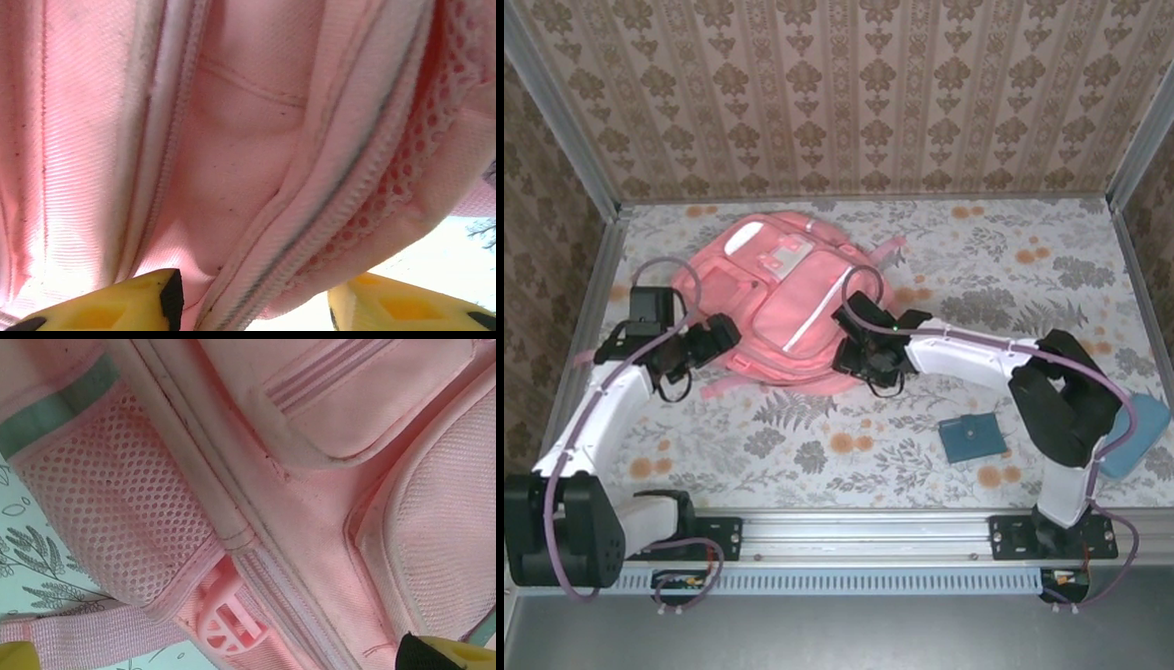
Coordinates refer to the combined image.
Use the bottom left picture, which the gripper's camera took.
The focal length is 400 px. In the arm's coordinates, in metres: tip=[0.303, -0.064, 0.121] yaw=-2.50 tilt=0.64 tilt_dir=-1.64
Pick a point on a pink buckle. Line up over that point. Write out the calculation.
Pink buckle: at (236, 618)
Going straight down, the gripper lands at: (156, 612)
Gap right in the picture ~ 0.036 m
Gap up in the picture ~ -0.007 m
Picture right, in the arm's axes = (cos(yaw), sin(yaw)) = (cos(-2.50), sin(-2.50)) = (-0.801, -0.598)
Picture up, in the arm's axes = (-sin(yaw), cos(yaw)) = (0.598, -0.801)
Move = gap right * picture right + gap up * picture up = 0.036 * (-0.801, -0.598) + (-0.007) * (0.598, -0.801) = (-0.033, -0.016) m
New position = tip + move = (0.303, -0.064) + (-0.033, -0.016) = (0.270, -0.080) m
Length of the move = sqrt((-0.033)**2 + (-0.016)**2) = 0.037 m
Lined up already (within 0.02 m)? 0.037 >= 0.02, so no
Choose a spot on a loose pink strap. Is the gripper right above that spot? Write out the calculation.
Loose pink strap: at (77, 635)
Going straight down, the gripper lands at: (156, 612)
Gap right in the picture ~ -0.021 m
Gap up in the picture ~ -0.019 m
Picture right, in the arm's axes = (cos(yaw), sin(yaw)) = (cos(-2.50), sin(-2.50)) = (-0.801, -0.598)
Picture up, in the arm's axes = (-sin(yaw), cos(yaw)) = (0.598, -0.801)
Move = gap right * picture right + gap up * picture up = -0.021 * (-0.801, -0.598) + (-0.019) * (0.598, -0.801) = (0.005, 0.028) m
New position = tip + move = (0.303, -0.064) + (0.005, 0.028) = (0.308, -0.036) m
Length of the move = sqrt(0.005**2 + 0.028**2) = 0.028 m
Lined up (within 0.02 m)? 0.028 >= 0.02, so no
